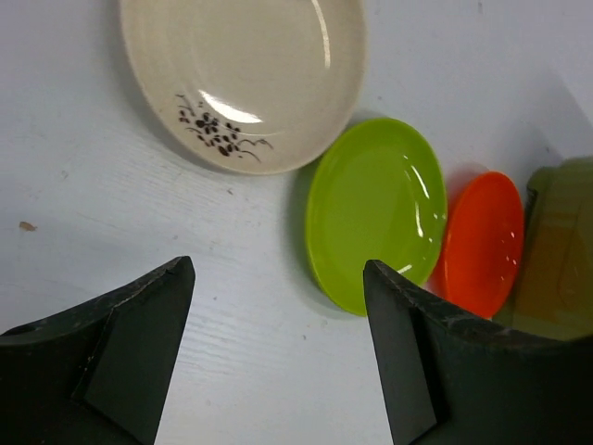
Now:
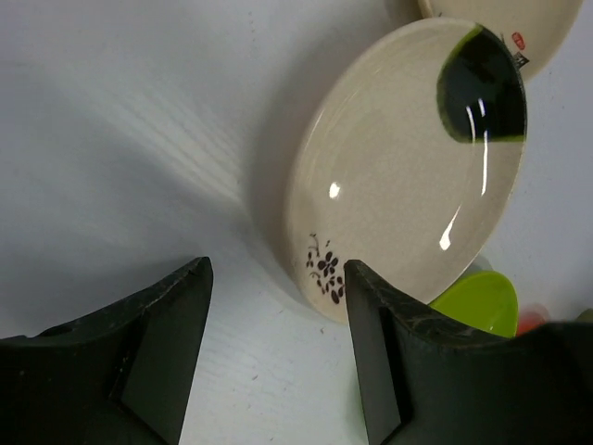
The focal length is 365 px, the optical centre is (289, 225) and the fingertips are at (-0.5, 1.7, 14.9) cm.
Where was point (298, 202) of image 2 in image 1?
[144, 61]
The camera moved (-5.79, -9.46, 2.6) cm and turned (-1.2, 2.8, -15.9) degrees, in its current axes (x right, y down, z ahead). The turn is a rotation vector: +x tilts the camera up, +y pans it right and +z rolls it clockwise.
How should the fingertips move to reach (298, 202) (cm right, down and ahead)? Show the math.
In image 1: (144, 61)
Lens distortion: small
Corrected for the turn = (144, 61) rotated by (1.2, -2.8, 15.9) degrees = (175, 12)
Parallax in y = 12 - 202 = -190 px
Pixels from centre = 12 - 225 = -213 px
Depth = (focal length * move down - pixels from centre * move ahead) / parallax = (365 * (-9.46) - (-213) * 2.6) / (-190) = (-3452.9 - (-553.8)) / (-190) = -2899.1 / (-190) = 15.3 cm
Right of the camera = (x - centre x) * depth / focal length = (298 - 289) * 15.3 / 365 = 0.4 cm
Down from the camera = (y - centre y) * depth / focal length = (202 - 225) * 15.3 / 365 = -1.0 cm
Offset = (right, down, depth) - fingertips = (0.4, -1.0, 15.3) - (-0.5, 1.7, 14.9) = (0.9, -2.7, 0.4) cm
Between the fingers? no
